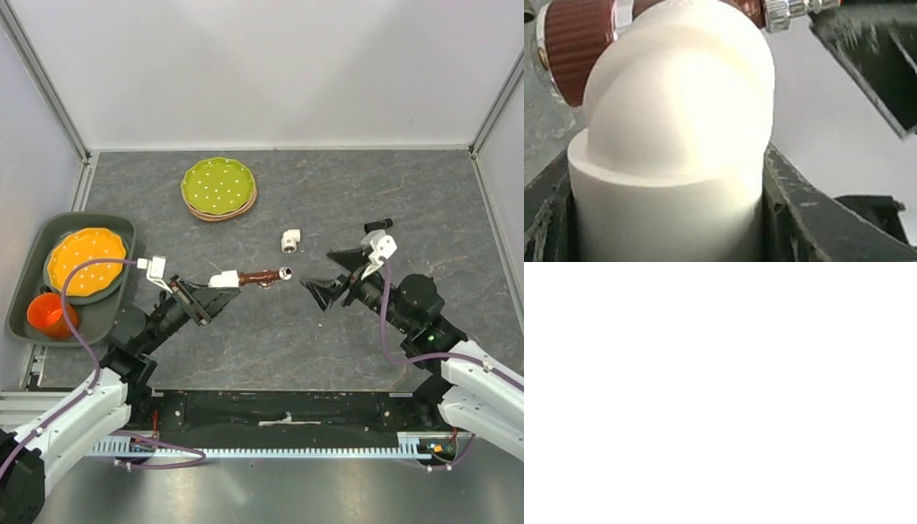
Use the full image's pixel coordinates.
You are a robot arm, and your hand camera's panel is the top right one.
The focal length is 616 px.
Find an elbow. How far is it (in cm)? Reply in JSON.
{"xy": [671, 151], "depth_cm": 9.8}
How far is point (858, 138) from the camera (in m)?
0.828
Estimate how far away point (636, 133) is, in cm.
9.9
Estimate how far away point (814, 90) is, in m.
0.827
